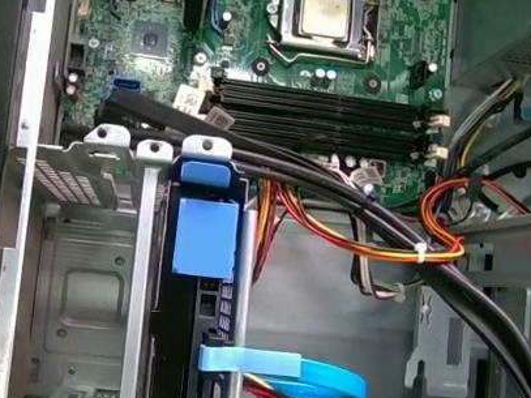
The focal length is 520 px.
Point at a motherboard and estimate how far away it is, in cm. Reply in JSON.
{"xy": [235, 24], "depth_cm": 32.6}
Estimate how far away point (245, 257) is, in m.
0.188
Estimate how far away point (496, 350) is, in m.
0.225
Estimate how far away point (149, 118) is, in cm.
25.1
